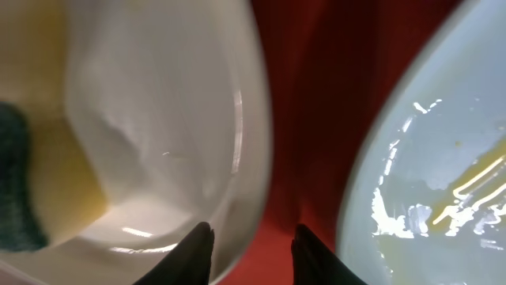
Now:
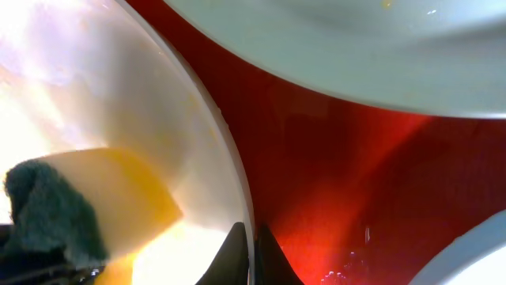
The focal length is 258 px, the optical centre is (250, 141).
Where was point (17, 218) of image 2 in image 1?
moved
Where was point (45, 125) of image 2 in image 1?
out of view
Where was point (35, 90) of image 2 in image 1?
out of view
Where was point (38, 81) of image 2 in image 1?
out of view
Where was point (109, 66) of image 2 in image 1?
out of view
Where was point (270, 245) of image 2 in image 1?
on the gripper
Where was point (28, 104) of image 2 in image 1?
out of view
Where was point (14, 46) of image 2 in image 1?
out of view
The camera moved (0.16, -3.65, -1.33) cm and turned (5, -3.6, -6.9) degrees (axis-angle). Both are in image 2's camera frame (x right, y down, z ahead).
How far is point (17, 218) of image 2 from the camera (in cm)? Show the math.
Same point in image 1: it moved, so can't triangulate
Depth ≈ 7.4 cm
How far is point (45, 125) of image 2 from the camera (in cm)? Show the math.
Same point in image 1: out of view, so can't triangulate
Depth ≈ 12.4 cm
